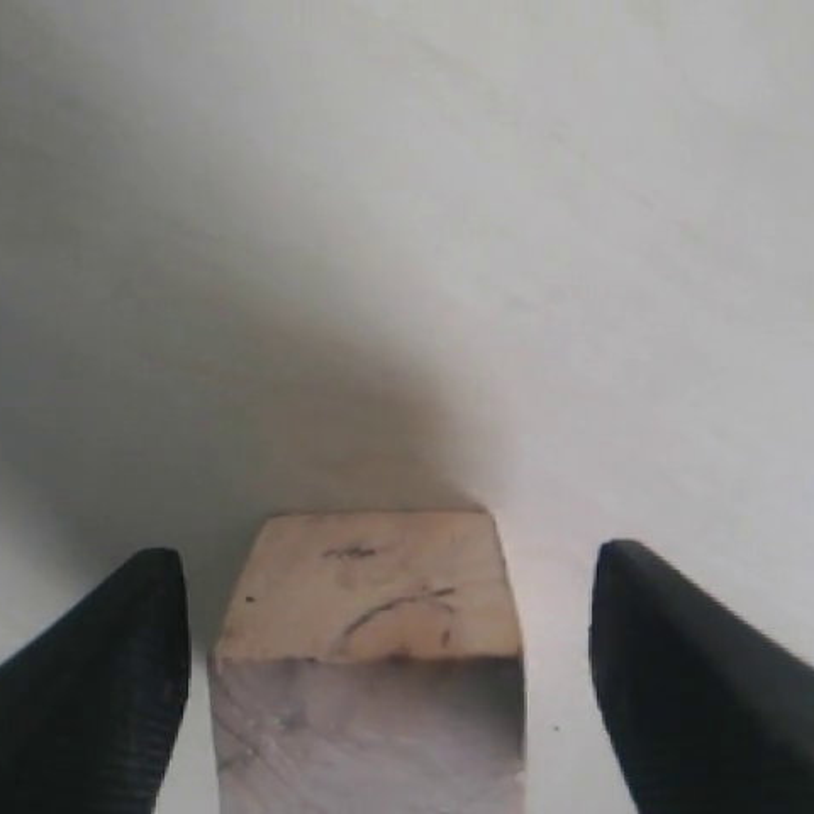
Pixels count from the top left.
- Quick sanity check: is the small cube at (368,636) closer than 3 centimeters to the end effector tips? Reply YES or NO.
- YES
